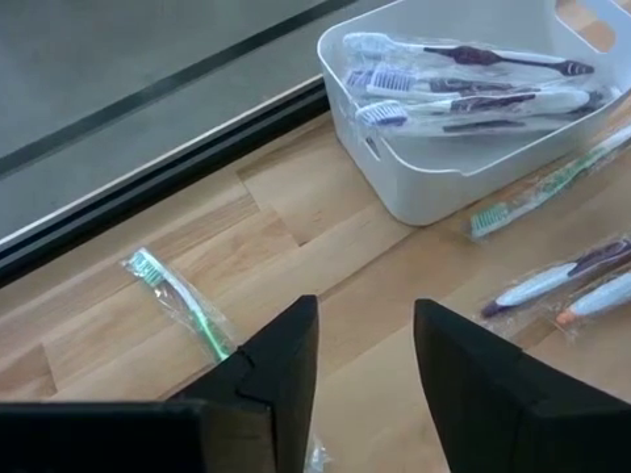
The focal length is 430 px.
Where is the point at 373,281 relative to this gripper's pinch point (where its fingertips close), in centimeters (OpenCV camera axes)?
(2.7, 1.1, 18.4)

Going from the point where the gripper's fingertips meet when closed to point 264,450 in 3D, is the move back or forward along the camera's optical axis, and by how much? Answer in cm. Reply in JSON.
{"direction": "back", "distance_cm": 5.3}

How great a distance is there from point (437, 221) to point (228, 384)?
265 mm

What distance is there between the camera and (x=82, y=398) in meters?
0.275

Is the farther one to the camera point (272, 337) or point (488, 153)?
point (488, 153)

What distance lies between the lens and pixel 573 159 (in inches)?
12.66

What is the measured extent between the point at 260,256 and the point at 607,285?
9.27 inches

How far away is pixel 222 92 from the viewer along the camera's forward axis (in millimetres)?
1603

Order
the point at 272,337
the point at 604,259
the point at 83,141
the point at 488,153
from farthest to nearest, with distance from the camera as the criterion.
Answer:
1. the point at 83,141
2. the point at 488,153
3. the point at 604,259
4. the point at 272,337

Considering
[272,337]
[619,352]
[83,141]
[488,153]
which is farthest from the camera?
[83,141]

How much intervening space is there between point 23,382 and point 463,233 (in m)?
0.316

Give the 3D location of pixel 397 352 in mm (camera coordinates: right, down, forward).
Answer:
(53, 74, 270)

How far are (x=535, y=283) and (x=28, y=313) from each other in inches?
13.84

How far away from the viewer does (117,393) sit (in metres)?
0.275

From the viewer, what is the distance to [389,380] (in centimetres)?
26.3

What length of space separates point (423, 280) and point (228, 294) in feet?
0.446

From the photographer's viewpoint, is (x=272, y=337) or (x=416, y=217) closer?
(x=272, y=337)

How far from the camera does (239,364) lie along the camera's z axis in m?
0.070

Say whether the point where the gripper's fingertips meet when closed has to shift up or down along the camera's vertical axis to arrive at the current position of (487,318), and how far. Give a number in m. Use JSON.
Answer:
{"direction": "down", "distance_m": 0.034}

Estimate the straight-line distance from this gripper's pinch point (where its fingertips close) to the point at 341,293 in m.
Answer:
0.184

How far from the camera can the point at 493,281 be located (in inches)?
11.23

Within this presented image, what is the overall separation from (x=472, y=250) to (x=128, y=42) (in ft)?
6.229

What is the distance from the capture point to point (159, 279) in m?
0.302

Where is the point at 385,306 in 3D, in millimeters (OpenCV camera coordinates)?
(47, 47, 284)

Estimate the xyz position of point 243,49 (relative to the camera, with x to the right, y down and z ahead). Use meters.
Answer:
(-0.283, -0.741, 1.695)

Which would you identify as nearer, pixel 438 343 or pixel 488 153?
pixel 438 343

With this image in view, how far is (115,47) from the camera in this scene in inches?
69.45
